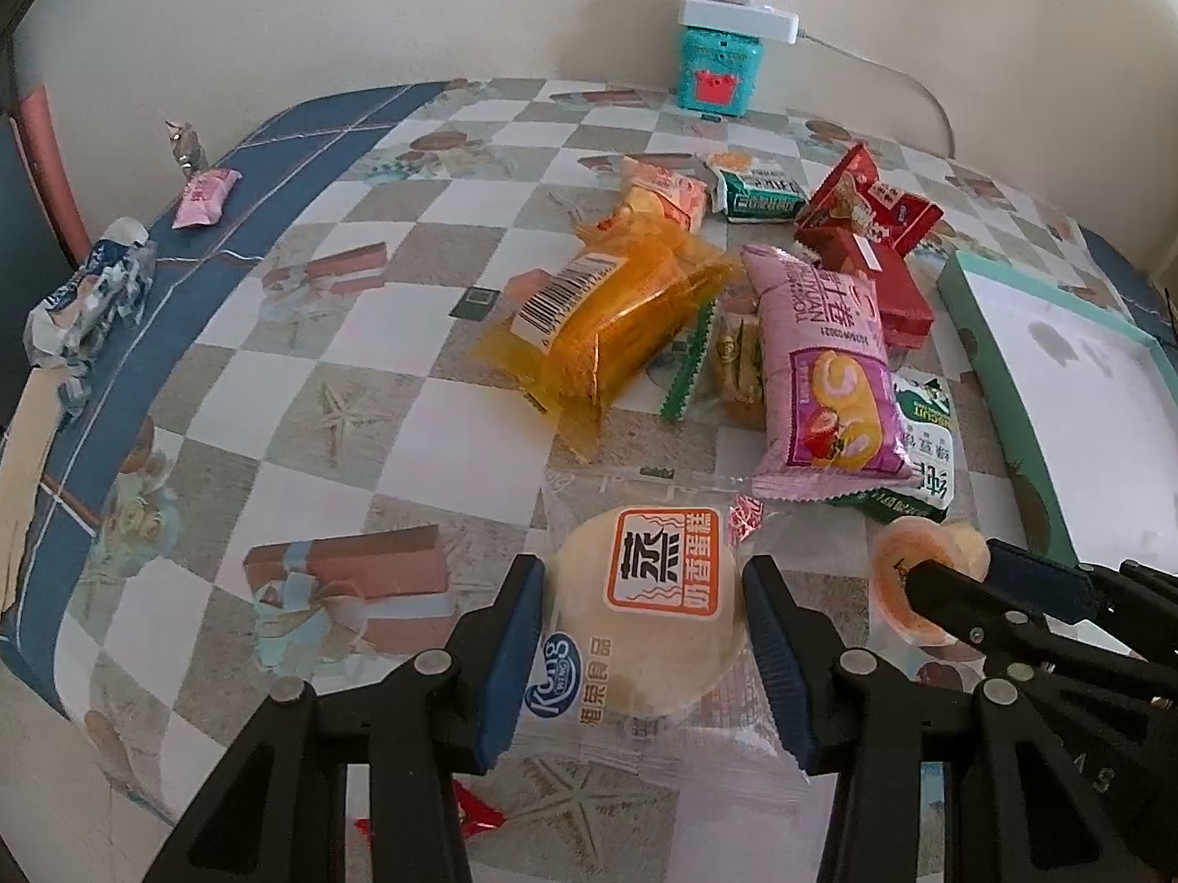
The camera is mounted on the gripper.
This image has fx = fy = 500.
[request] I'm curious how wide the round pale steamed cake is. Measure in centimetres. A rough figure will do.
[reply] 4
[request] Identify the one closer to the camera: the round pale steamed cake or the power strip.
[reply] round pale steamed cake
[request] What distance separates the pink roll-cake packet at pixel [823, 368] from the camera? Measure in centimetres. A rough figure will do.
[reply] 16
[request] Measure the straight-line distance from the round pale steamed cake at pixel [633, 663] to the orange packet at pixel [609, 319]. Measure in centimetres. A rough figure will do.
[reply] 13
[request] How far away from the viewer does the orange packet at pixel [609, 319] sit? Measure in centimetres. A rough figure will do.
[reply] 19
